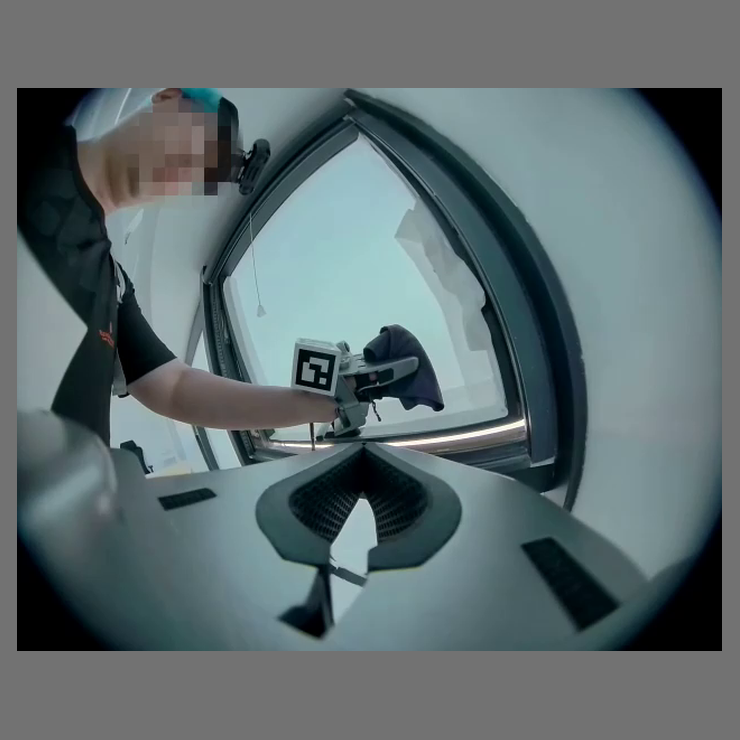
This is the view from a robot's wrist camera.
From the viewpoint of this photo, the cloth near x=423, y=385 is eleven inches away.
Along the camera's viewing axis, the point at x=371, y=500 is four inches out.
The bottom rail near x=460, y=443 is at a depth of eleven inches.
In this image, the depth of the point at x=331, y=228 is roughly fourteen inches.
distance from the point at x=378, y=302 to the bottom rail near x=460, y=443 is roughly thirteen inches
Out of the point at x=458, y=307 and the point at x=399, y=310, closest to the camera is the point at x=458, y=307.
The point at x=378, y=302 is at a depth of fourteen inches.
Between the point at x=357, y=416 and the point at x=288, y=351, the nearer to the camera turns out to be the point at x=357, y=416.
